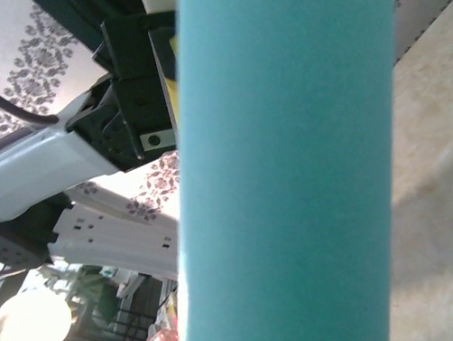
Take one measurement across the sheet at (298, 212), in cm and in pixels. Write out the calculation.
True span ≈ 3.6 cm
Edge pixels: (180, 212), (390, 212)
Apparent span = 390 − 180 = 210 px
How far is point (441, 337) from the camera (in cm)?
33.7
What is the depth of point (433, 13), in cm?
58.4
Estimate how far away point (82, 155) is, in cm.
28.9
